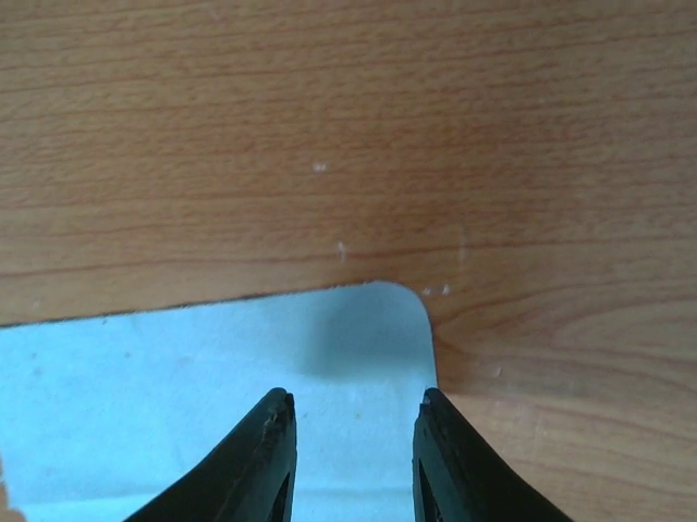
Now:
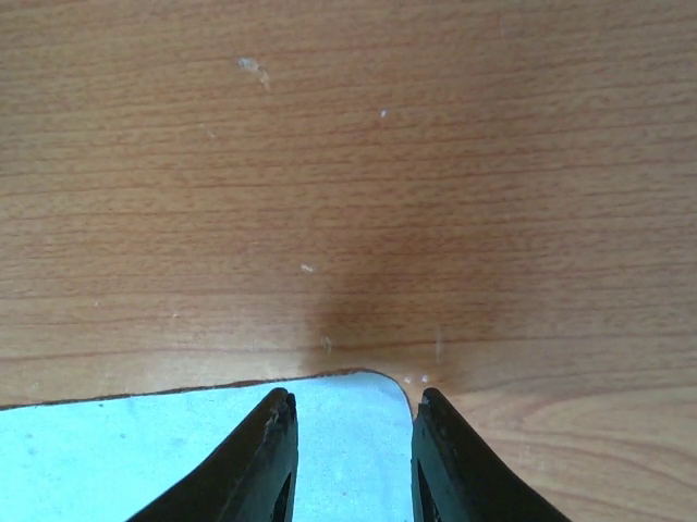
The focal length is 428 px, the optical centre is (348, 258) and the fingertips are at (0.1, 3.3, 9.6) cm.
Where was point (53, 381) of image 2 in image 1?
[56, 297]
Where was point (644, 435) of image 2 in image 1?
[686, 352]
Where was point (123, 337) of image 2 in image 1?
[125, 249]
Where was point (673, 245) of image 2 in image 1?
out of view
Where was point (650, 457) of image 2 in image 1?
[691, 375]
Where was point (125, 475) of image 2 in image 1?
[131, 397]
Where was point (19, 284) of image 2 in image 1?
[16, 192]
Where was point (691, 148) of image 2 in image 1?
out of view
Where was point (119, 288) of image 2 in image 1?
[120, 194]
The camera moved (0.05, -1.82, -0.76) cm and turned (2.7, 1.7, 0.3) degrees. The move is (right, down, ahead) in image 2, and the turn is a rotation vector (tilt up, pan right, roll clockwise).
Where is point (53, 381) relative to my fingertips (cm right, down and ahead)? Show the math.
In image 1: (56, 297)
Lens distortion: small
Corrected for the turn = (56, 297) rotated by (-2.7, -1.7, -0.3) degrees = (36, 320)
Disparity in y = 320 − 381 = -61 px
Pixels from centre = 320 − 258 = 62 px
Depth = (focal length × move down − pixels from centre × move ahead) ÷ disparity = (428 × (-1.82) − 62 × (-0.76)) ÷ (-61) = (-778.96 − (-47.12)) ÷ (-61) = -731.84 ÷ (-61) = 12.0 cm
Right of the camera = (x − centre x) × depth ÷ focal length = (53 − 348) × 12.0 ÷ 428 = -8.3 cm
Down from the camera = (y − centre y) × depth ÷ focal length = (381 − 258) × 12.0 ÷ 428 = 3.4 cm
From the fingertips = (right, down, depth) − fingertips = (-8.3, 3.4, 12.0) − (0.1, 3.3, 9.6) = (-8.4, 0.1, 2.4) cm
Between the fingers? no
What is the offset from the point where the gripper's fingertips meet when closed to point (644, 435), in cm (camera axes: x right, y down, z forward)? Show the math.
In image 1: (686, 352)
Lens distortion: small
Corrected for the turn = (686, 352) rotated by (-2.7, -1.7, -0.3) degrees = (670, 369)
Disparity in y = 369 − 435 = -66 px
Pixels from centre = 369 − 258 = 111 px
Depth = (focal length × move down − pixels from centre × move ahead) ÷ disparity = (428 × (-1.82) − 111 × (-0.76)) ÷ (-66) = (-778.96 − (-84.36)) ÷ (-66) = -694.6 ÷ (-66) = 10.5 cm
Right of the camera = (x − centre x) × depth ÷ focal length = (644 − 348) × 10.5 ÷ 428 = 7.3 cm
Down from the camera = (y − centre y) × depth ÷ focal length = (435 − 258) × 10.5 ÷ 428 = 4.3 cm
From the fingertips = (right, down, depth) − fingertips = (7.3, 4.3, 10.5) − (0.1, 3.3, 9.6) = (7.2, 1.0, 0.9) cm
Between the fingers? no
